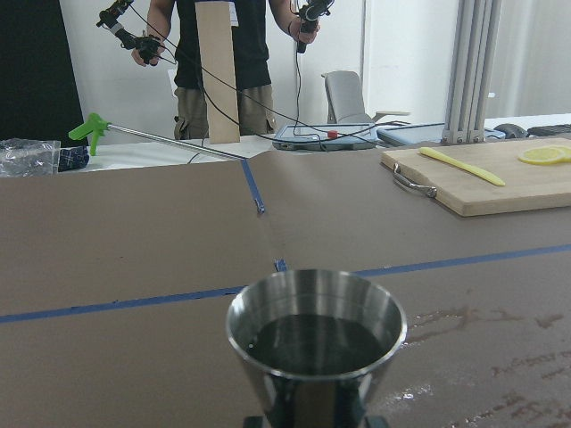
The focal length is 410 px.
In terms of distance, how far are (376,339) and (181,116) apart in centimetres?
163.9

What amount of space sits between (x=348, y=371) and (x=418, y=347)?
130 millimetres

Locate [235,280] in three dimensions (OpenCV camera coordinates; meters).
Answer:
(-0.042, 0.054, 0.353)

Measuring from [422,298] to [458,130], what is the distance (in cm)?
49.8

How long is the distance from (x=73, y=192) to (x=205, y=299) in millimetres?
357

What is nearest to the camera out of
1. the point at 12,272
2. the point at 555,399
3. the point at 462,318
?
the point at 555,399

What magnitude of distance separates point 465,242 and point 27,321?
15.03 inches

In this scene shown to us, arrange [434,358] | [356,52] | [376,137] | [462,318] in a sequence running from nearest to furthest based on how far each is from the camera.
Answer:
1. [434,358]
2. [462,318]
3. [376,137]
4. [356,52]

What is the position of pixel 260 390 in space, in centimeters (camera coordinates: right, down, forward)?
(-0.9, 6.0, 14.4)

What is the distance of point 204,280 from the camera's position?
35.4cm

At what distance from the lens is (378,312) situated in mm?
164

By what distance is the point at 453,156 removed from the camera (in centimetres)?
61.8

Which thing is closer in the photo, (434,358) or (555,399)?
(555,399)

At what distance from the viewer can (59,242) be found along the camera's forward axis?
433mm

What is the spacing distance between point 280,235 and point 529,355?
0.243 metres

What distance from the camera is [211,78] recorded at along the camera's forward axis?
120.6cm

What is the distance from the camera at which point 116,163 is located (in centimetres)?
110.7

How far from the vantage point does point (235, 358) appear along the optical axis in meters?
0.267

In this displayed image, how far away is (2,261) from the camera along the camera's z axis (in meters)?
0.398

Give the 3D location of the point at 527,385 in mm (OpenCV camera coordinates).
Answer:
(138, 97, 236)

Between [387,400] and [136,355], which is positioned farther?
[136,355]

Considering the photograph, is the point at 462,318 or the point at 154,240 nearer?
the point at 462,318

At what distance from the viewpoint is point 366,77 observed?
2607 mm
